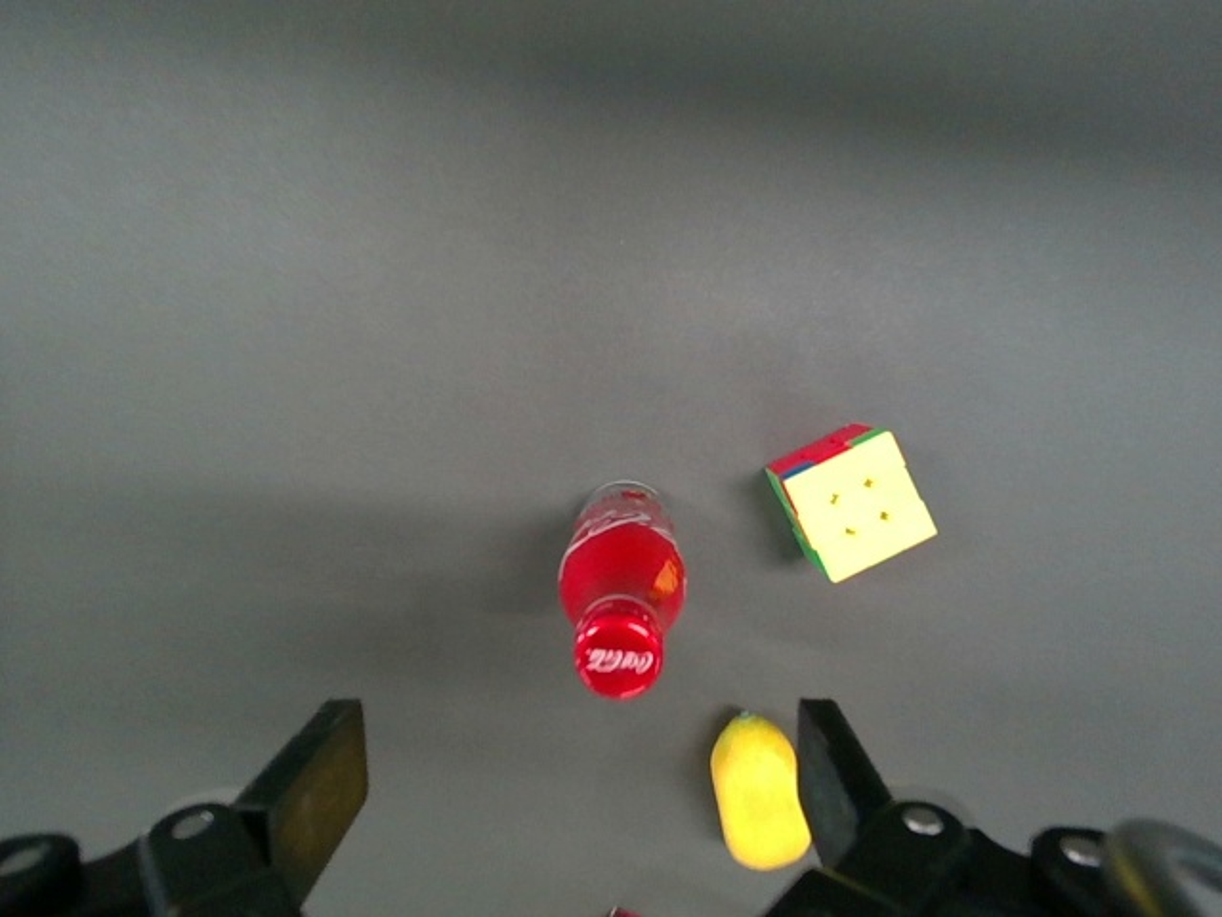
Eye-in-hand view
<question>Assuming the axes x right, y down, z forward, what is the location of the coke bottle in inches relative to the camera?</question>
<answer>(0.0, 1.6, 10.7)</answer>
